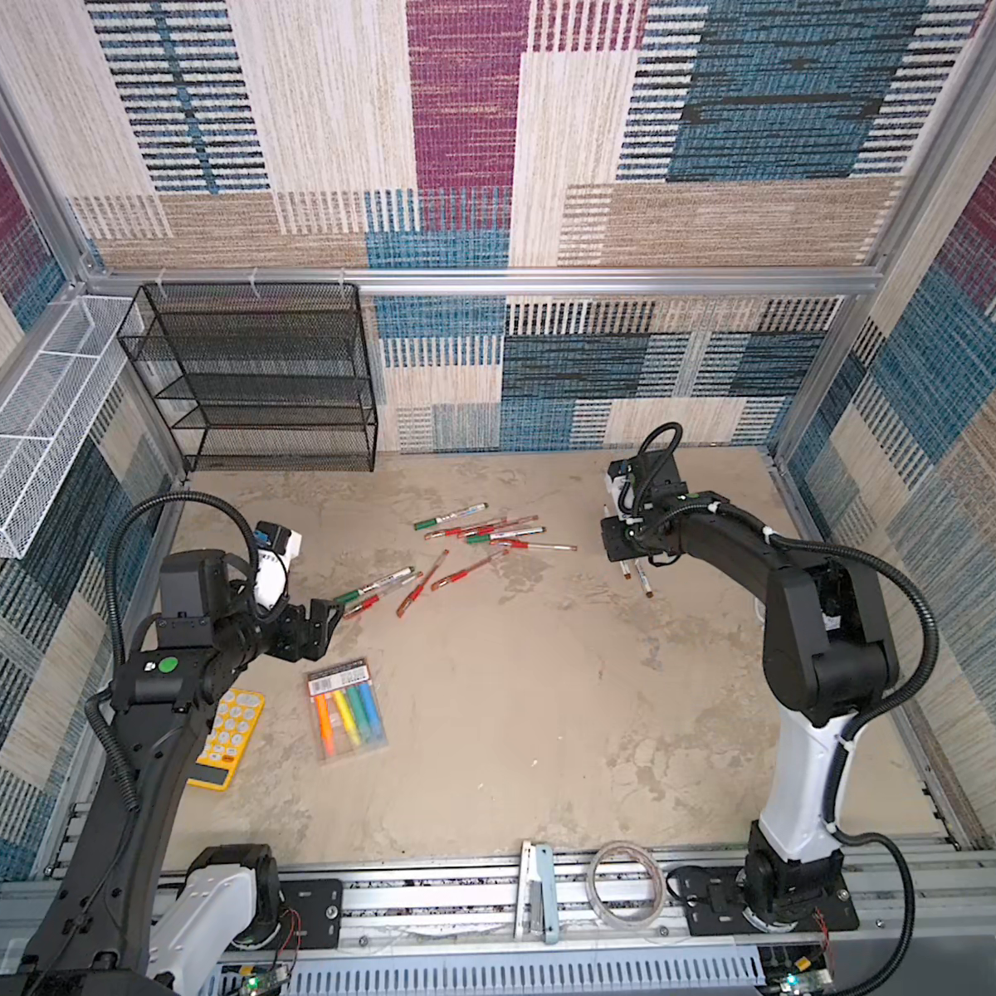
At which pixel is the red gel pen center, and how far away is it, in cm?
(485, 561), 107.5 cm
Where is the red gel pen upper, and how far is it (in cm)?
(429, 535), 110.0 cm
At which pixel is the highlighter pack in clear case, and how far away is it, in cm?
(347, 710), 89.5 cm
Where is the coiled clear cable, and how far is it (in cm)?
(651, 915), 73.0 cm
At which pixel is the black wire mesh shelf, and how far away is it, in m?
(256, 375), 1.116 m
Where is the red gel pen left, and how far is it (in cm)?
(373, 599), 102.1 cm
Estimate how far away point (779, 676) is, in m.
0.576
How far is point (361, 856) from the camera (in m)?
0.792
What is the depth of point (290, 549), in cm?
69.5
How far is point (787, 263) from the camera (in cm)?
96.6
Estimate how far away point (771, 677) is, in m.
0.590
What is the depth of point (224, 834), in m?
0.820
